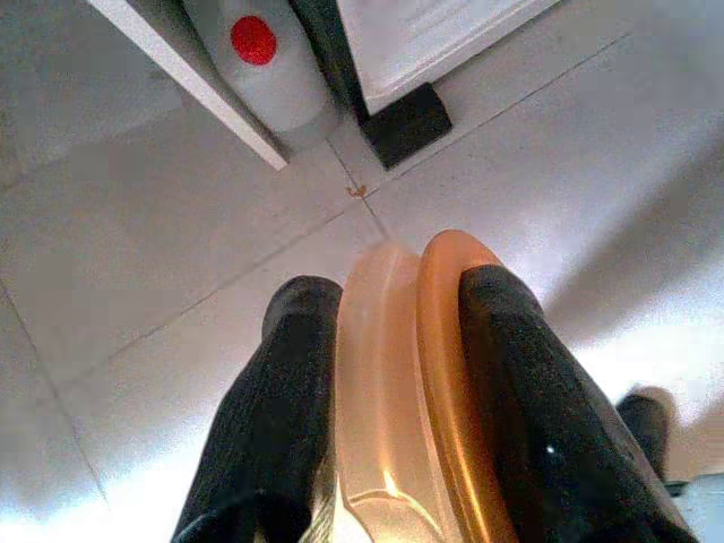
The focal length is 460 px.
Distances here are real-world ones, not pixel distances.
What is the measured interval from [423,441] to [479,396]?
11 millimetres

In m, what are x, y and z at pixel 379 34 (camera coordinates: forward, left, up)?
(0.544, -0.016, 0.283)

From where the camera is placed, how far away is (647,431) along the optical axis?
0.595m

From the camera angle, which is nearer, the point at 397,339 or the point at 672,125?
the point at 397,339

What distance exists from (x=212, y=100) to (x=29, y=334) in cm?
45.3

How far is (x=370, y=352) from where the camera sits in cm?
7.8

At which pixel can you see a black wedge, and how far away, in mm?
[405, 123], 619 mm

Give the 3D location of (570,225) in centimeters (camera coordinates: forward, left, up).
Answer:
(63.4, -28.5, 6.2)

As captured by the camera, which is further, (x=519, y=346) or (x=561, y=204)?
(x=561, y=204)

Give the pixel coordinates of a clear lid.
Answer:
(381, 385)

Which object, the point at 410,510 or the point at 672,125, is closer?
the point at 410,510

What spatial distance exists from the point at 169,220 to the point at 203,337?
0.173 metres

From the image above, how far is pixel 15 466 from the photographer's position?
0.621 metres

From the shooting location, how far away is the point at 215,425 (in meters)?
0.062

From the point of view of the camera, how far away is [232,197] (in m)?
0.640

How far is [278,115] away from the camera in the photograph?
53.8cm

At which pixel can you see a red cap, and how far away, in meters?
(255,44), 0.433 meters

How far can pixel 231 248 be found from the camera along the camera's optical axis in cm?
64.0

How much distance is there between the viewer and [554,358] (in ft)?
0.211

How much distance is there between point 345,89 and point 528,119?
0.268m
